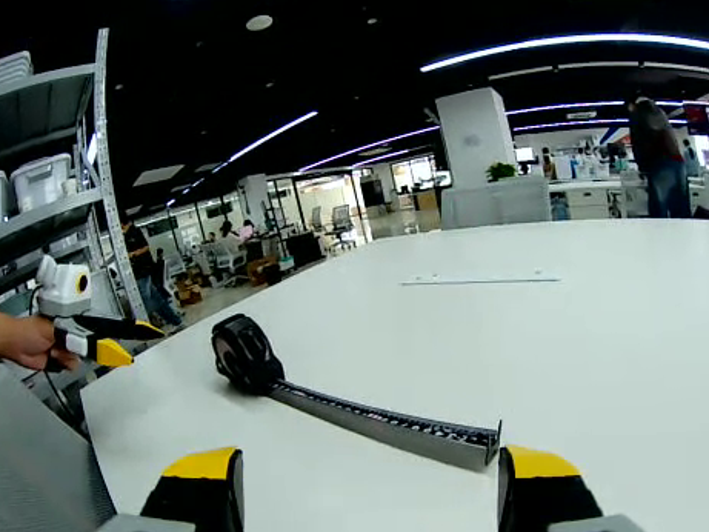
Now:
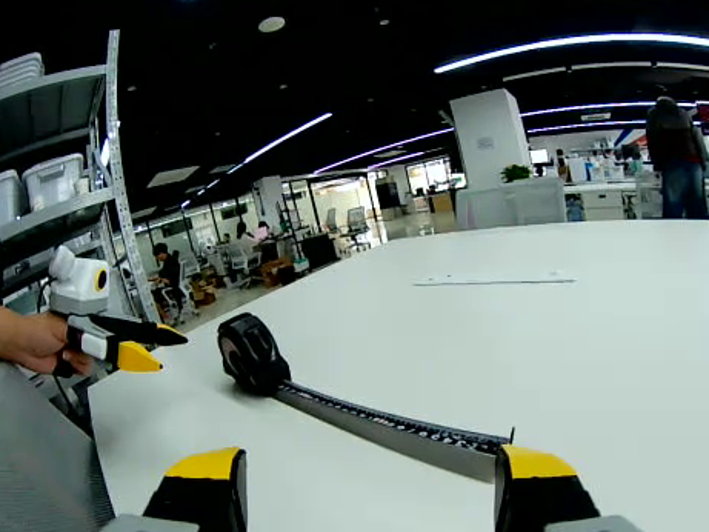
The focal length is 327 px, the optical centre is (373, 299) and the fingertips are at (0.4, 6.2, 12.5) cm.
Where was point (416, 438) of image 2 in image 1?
[411, 434]
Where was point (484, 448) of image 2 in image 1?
[473, 439]
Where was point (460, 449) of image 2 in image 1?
[453, 442]
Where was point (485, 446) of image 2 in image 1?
[474, 438]
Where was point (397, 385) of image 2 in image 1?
[389, 382]
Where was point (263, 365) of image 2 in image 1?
[258, 365]
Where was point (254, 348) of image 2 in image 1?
[249, 348]
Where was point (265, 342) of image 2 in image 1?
[259, 342]
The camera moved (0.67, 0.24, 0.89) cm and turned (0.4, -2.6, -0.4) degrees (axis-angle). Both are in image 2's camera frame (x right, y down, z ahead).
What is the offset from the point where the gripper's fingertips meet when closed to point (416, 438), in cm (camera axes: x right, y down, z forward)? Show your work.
In image 1: (411, 434)
Lens distortion: small
With the camera's turn undone = (411, 434) rotated by (-0.4, 2.6, 0.4) degrees = (425, 438)
Shift in x = 425 - 416 = 9 px, too small to triangulate
Depth ≈ 20.4 cm
Right of the camera ≈ 2.9 cm
Down from the camera ≈ 9.4 cm
From the fingertips = (right, down, depth) - fingertips = (2.9, 9.4, 20.4) - (0.4, 6.2, 12.5) = (2.5, 3.2, 7.9) cm
Would the fingertips close on that exact spot? no
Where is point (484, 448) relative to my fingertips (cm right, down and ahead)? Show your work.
In image 1: (473, 439)
Lens distortion: too large to triangulate
Depth ≈ 17.8 cm
Right of the camera ≈ 6.8 cm
Down from the camera ≈ 9.2 cm
From the fingertips = (right, down, depth) - fingertips = (6.8, 9.2, 17.8) - (0.4, 6.2, 12.5) = (6.4, 3.0, 5.3) cm
Would the fingertips close on that exact spot? no
